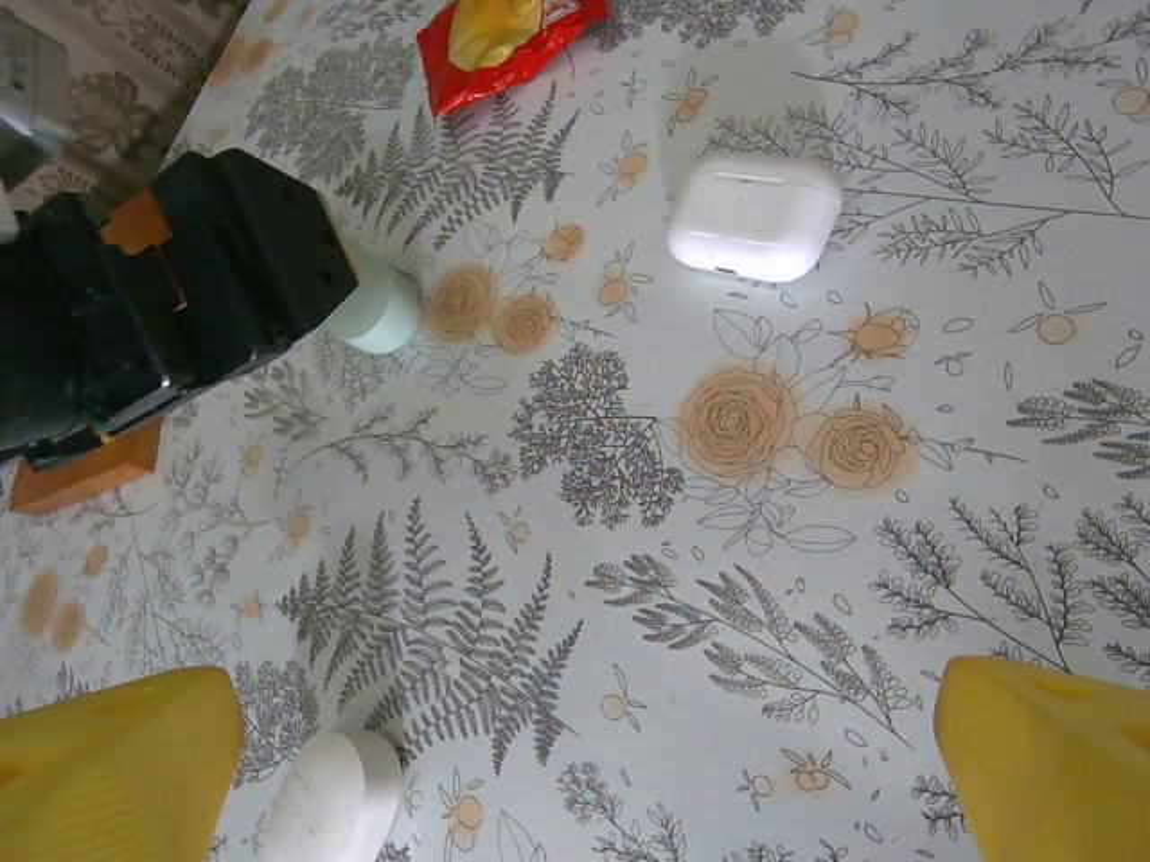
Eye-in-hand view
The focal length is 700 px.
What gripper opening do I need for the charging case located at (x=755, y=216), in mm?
roughly 56 mm
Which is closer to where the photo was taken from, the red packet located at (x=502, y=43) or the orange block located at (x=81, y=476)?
the red packet
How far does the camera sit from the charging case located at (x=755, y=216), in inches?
roughly 9.4 in
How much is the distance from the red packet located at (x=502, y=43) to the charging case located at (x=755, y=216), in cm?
roughly 18.5 cm
